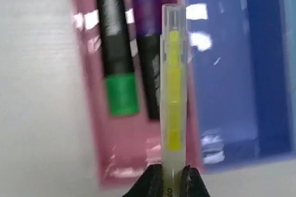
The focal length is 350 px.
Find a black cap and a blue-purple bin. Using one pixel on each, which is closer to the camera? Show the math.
Black cap: pixel (115, 52), depth ≈ 28.2 cm
Blue-purple bin: pixel (233, 44), depth ≈ 31.6 cm
Depths: 28.2 < 31.6
Answer: black cap
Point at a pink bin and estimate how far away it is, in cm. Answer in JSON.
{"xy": [118, 145], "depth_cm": 30.8}
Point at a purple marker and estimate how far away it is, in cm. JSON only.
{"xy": [147, 52], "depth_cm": 28.7}
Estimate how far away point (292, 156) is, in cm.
26.4
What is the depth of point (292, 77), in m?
0.259
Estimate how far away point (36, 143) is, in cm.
29.9
